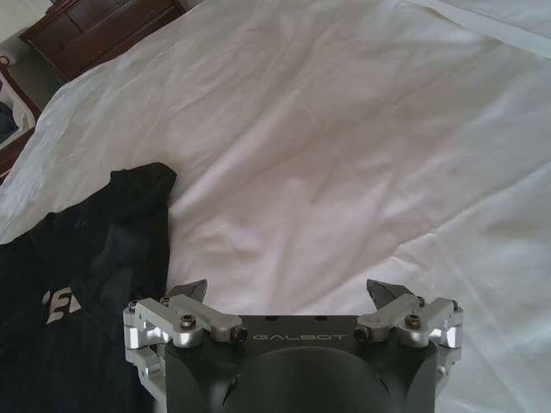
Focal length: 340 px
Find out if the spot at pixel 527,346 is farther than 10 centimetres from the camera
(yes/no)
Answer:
Yes.
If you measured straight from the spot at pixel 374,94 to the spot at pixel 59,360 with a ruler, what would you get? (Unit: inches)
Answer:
19.3 inches.
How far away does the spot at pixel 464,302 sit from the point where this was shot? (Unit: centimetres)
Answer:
22.6 centimetres.
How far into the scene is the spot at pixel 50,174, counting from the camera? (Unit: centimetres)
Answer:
79.8 centimetres.
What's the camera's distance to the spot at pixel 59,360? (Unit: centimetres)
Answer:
38.4 centimetres.
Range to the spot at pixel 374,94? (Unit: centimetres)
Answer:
41.8 centimetres.
